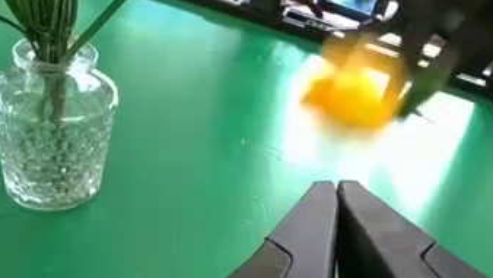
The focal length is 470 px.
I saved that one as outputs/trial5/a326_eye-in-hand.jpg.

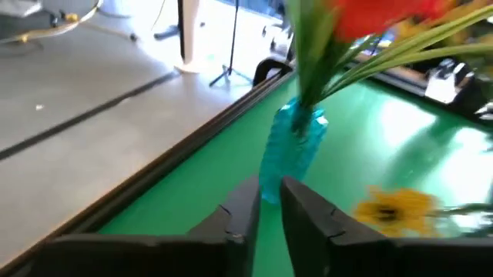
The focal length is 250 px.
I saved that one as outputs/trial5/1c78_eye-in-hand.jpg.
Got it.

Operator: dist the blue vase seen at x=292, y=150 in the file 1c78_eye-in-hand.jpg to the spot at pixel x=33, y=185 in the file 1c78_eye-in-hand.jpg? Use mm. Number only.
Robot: 1670
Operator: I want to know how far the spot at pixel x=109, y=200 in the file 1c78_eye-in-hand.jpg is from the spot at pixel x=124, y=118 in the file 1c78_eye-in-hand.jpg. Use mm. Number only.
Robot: 1786
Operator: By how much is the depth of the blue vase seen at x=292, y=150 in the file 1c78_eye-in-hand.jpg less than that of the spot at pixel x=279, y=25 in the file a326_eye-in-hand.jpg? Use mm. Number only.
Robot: 463
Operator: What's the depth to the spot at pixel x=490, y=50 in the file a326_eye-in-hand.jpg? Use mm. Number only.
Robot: 286
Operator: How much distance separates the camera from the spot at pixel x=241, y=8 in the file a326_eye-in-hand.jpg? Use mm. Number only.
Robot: 717
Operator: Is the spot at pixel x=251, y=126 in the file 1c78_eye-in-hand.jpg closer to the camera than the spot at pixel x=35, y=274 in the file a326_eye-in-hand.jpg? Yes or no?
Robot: No.
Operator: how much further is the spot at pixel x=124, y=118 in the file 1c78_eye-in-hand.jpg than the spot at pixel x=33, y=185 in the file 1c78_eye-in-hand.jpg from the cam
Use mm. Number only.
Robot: 513
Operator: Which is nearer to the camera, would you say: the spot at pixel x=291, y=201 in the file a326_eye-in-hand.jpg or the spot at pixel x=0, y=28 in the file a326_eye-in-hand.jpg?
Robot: spot at pixel x=291, y=201 in the file a326_eye-in-hand.jpg
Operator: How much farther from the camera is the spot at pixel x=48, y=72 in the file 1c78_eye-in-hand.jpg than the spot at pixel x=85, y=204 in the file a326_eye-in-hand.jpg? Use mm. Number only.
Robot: 1857
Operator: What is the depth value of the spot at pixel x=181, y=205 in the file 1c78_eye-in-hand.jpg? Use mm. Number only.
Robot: 302
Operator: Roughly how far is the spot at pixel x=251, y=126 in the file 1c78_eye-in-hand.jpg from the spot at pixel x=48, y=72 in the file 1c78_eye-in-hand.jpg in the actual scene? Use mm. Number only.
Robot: 2573
